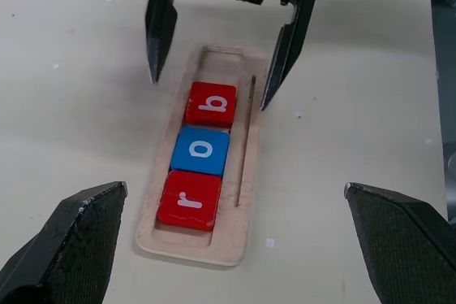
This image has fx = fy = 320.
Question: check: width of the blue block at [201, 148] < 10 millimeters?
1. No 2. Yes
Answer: 1

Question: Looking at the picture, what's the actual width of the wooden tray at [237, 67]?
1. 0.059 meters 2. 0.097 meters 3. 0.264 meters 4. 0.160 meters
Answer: 1

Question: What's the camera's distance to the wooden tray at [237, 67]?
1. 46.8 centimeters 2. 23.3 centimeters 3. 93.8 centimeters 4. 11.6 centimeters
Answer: 2

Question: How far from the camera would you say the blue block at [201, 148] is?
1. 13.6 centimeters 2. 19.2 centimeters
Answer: 2

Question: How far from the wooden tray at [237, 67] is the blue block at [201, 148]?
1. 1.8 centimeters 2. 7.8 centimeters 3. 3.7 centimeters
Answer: 2

